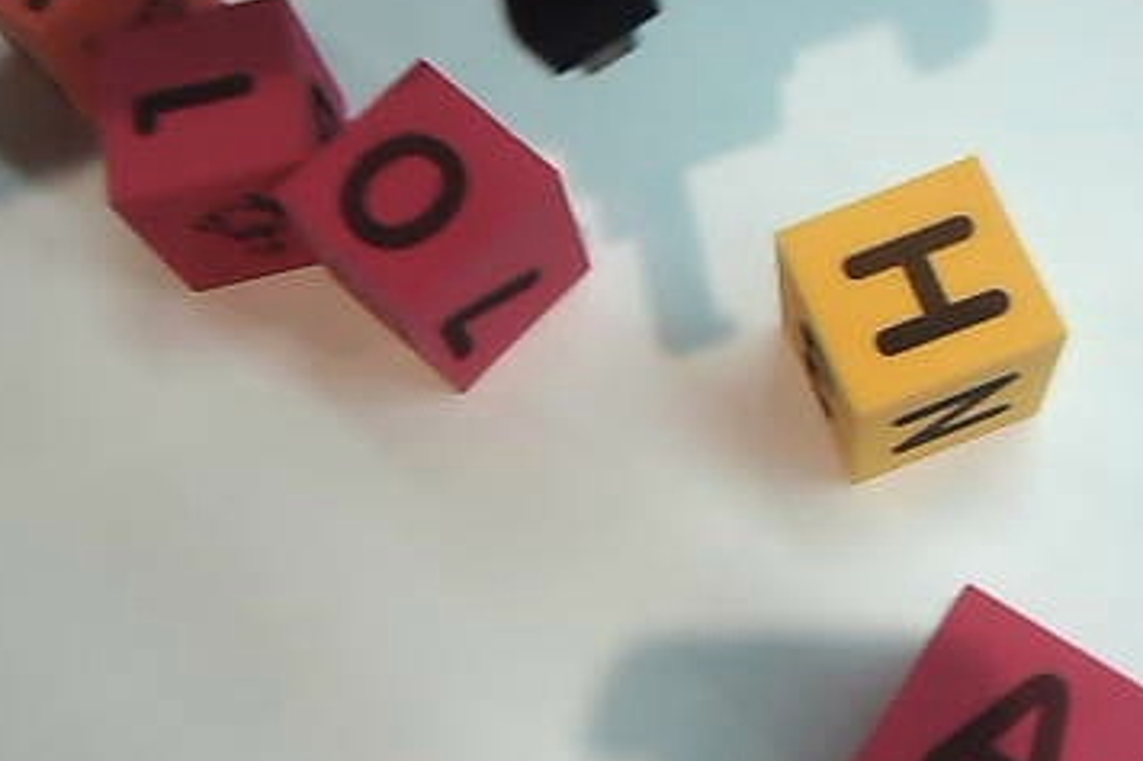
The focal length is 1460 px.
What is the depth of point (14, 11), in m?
0.383
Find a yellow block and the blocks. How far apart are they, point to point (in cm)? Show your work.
Yellow block: pixel (923, 316), depth: about 32.5 cm
Blocks: pixel (390, 194), depth: about 35.0 cm
Offset across the image: about 12.7 cm
Depth offset = 35.0 - 32.5 = 2.5 cm
Straight-line distance = sqrt(offset across the image^2 + depth offset^2) = sqrt(12.7^2 + 2.5^2) = 12.9 cm
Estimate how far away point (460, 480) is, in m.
0.379
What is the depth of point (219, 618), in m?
0.374
